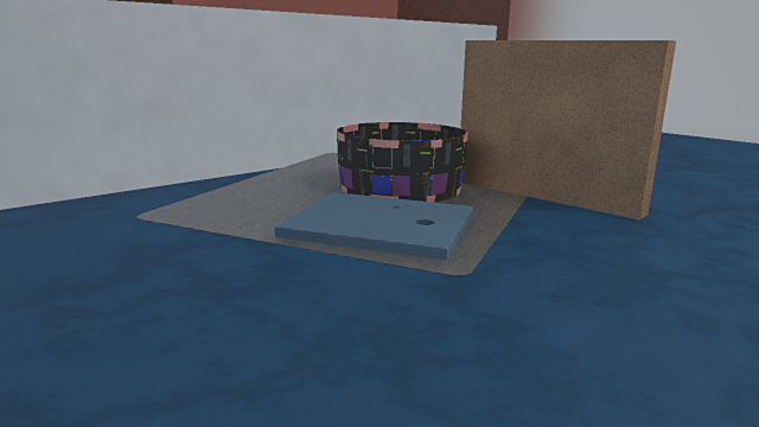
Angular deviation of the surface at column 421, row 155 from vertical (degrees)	1 degree
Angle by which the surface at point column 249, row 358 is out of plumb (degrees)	90 degrees
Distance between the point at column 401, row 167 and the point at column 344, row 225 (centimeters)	11.3 cm
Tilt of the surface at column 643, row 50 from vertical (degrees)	0 degrees
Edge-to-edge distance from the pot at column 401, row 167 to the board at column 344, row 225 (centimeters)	1.1 cm
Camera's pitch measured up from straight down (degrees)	73 degrees
